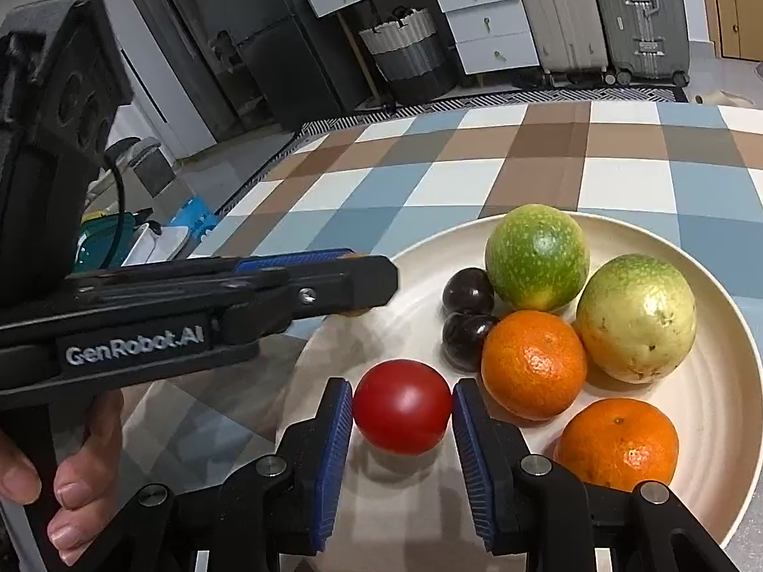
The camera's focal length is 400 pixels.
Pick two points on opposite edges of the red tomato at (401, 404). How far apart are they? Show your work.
Actual span ≈ 3.0 cm
Opposite edges: (394, 454), (409, 359)
Span in pixels = √((409 − 394)² + (454 − 359)²) = 96 px
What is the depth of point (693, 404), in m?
0.121
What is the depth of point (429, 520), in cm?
13.4
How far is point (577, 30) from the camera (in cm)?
128.1
